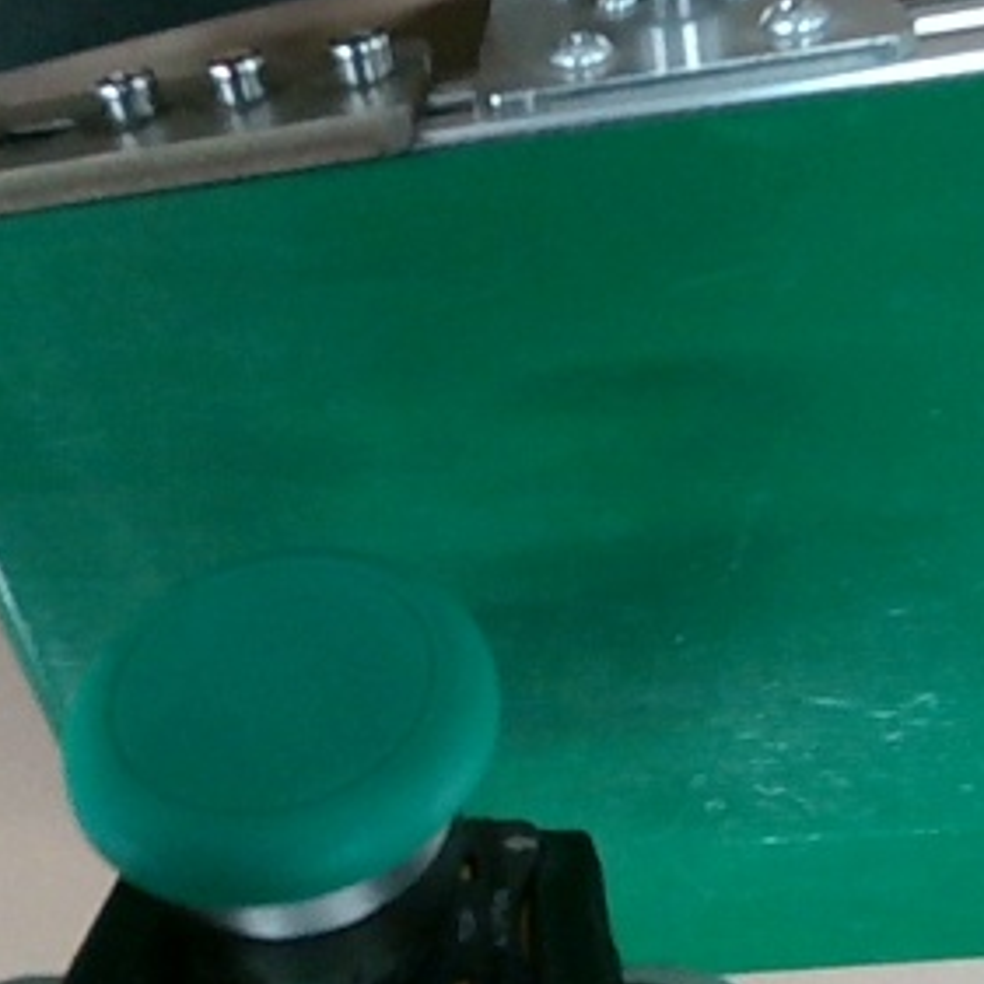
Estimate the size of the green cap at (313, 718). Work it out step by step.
Physical size ≈ 4.0 cm
Endpoints: (76, 798), (491, 660)
Size in the image = √((491 - 76)² + (798 - 660)²) = 437 px
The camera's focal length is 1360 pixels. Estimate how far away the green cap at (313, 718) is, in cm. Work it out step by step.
Distance = focal length × physical size / size in the image = 1360 × 4.0 / 437 = 12.4 cm
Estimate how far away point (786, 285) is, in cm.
15.7
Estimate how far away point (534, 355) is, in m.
0.164
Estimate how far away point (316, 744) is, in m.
0.120
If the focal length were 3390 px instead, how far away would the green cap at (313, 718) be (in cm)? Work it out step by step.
Distance = focal length × physical size / size in the image = 3390 × 4.0 / 437 = 31.0 cm
